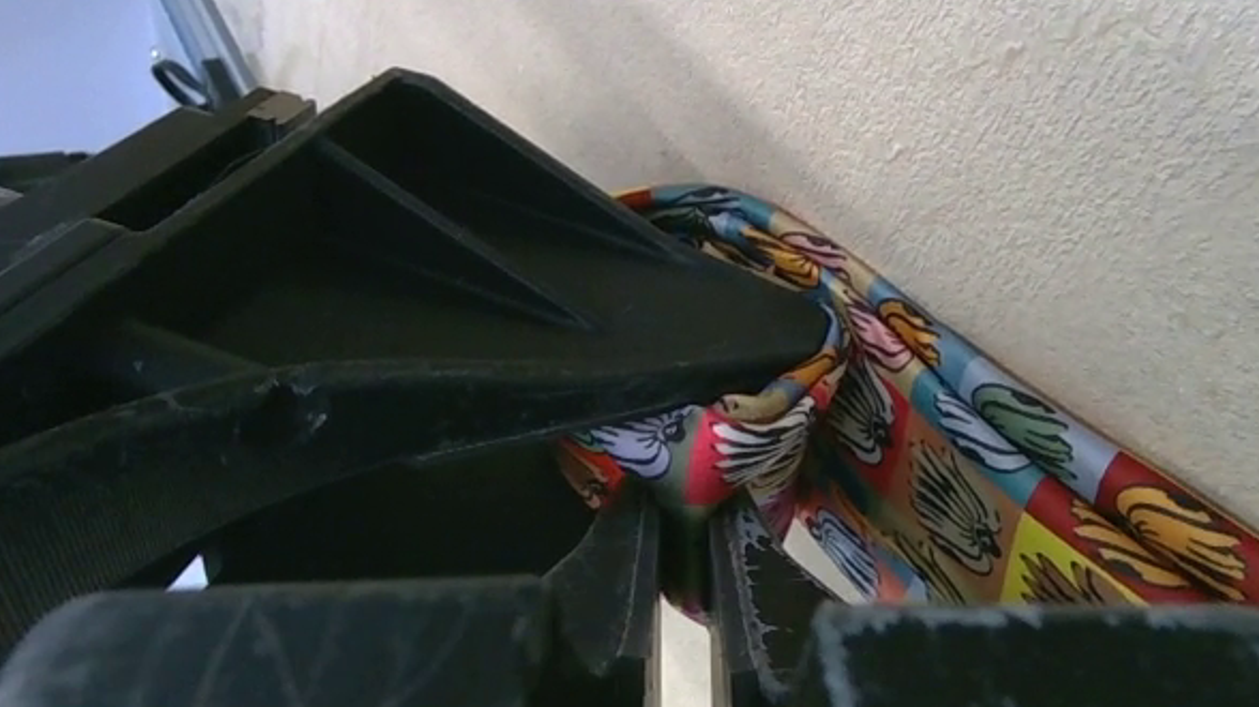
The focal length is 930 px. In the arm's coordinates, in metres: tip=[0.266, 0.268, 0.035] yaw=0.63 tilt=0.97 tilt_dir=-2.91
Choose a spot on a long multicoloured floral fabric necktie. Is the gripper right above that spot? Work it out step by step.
Long multicoloured floral fabric necktie: pixel (971, 500)
Spot straight below the gripper: (804, 430)
Gap right in the picture ≈ 0.035 m
Gap up in the picture ≈ 0.008 m, ignoring height (the point only appears below the landing spot because of the viewpoint)
Picture right, in the arm's axes = (cos(yaw), sin(yaw)) = (cos(0.63), sin(0.63)) = (0.808, 0.589)
Picture up, in the arm's axes = (-sin(yaw), cos(yaw)) = (-0.589, 0.808)
Move = gap right · picture right + gap up · picture up = 0.035 · (0.808, 0.589) + 0.008 · (-0.589, 0.808) = (0.024, 0.027) m
Target = tip + move = (0.266, 0.268) + (0.024, 0.027) = (0.290, 0.295) m
Distance to move = √(0.024² + 0.027²) = 0.036 m
Lined up (within 0.02 m)? 0.036 ≥ 0.02, so no
